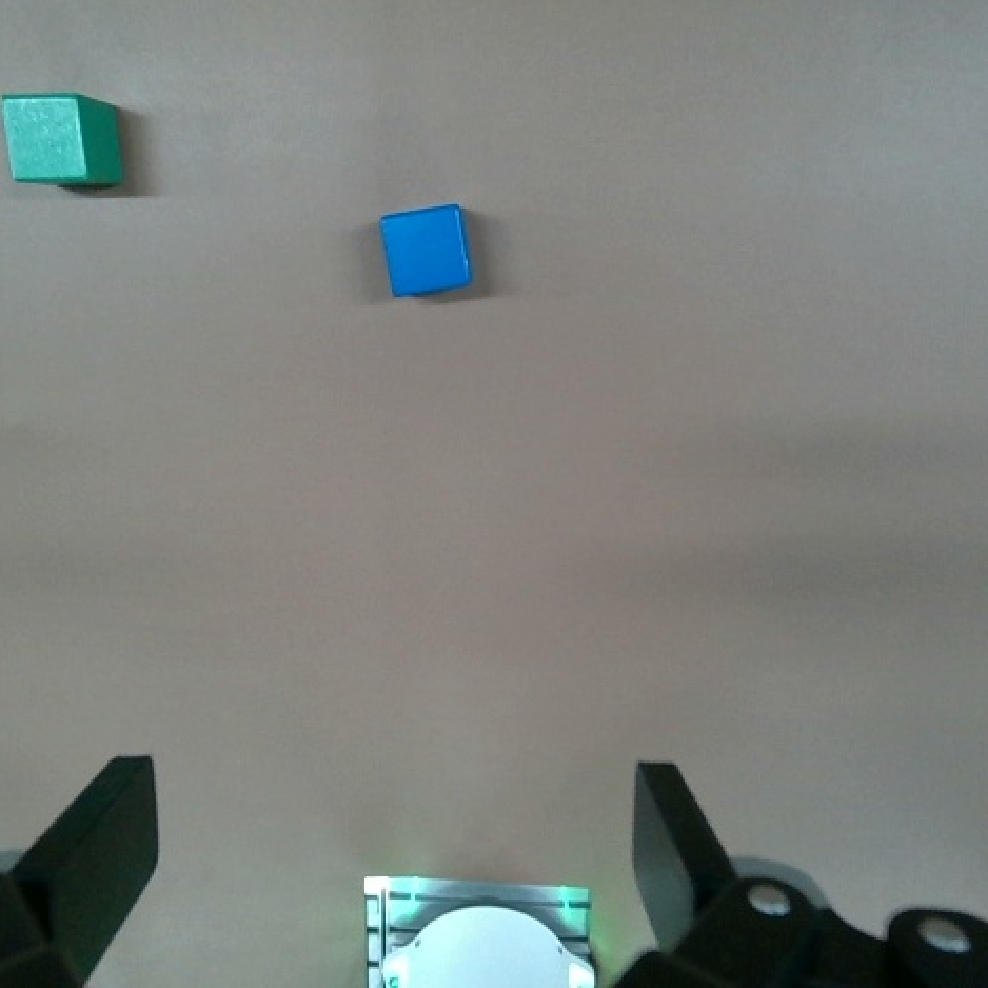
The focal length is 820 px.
Which of the blue block seen at 426,239 or the green cube seen at 62,135 would a right-to-left scan of the image pass over second?
A: the blue block
B: the green cube
B
In a horizontally flipped copy of this photo, which side would the blue block seen at 426,239 be on compared with the green cube seen at 62,135, left or right?
A: right
B: left
B
